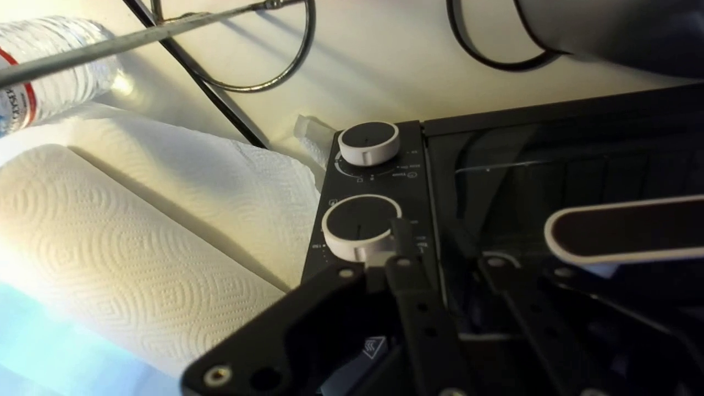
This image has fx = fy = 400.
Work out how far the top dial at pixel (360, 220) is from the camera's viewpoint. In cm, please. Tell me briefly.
Somewhere near 20.5 centimeters.
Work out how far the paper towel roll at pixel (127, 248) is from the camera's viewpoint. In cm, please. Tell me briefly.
Somewhere near 34.0 centimeters.
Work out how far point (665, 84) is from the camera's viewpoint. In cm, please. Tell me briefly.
Somewhere near 29.5 centimeters.
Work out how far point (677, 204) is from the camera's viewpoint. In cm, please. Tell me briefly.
Somewhere near 14.7 centimeters.
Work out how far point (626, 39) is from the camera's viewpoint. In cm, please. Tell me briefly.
Somewhere near 16.6 centimeters.
